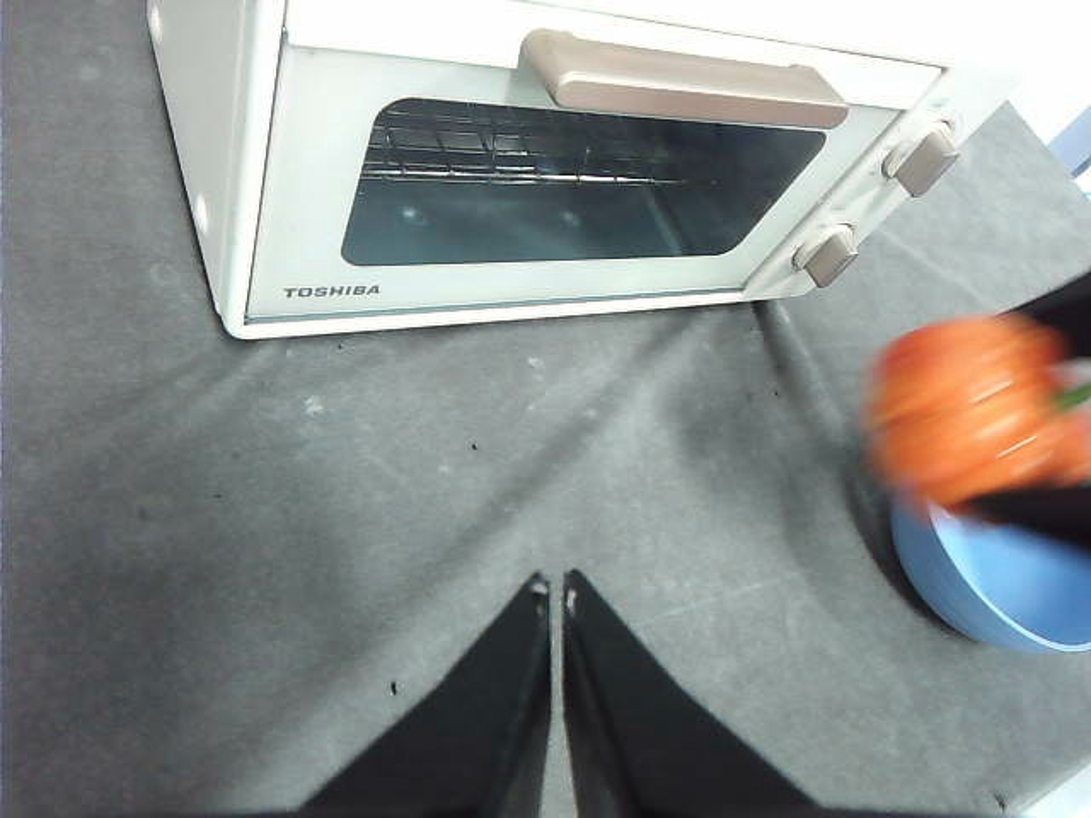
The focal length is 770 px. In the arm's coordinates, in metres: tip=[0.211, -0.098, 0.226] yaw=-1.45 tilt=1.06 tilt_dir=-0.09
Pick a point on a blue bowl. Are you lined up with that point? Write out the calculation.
Blue bowl: pixel (1010, 587)
Spot straight below the gripper: (364, 811)
Gap right in the picture ≈ 0.365 m
Gap up in the picture ≈ 0.145 m
Picture right, in the arm's axes = (cos(yaw), sin(yaw)) = (cos(-1.45), sin(-1.45)) = (0.121, -0.993)
Picture up, in the arm's axes = (-sin(yaw), cos(yaw)) = (0.993, 0.121)
Move = gap right × picture right + gap up × picture up = 0.365 × (0.121, -0.993) + 0.145 × (0.993, 0.121) = (0.188, -0.345) m
Target = tip + move = (0.211, -0.098) + (0.188, -0.345) = (0.399, -0.443) m
Distance to move = √(0.188² + (-0.345)²) = 0.393 m
Lined up (within 0.02 m)? 0.393 ≥ 0.02, so no
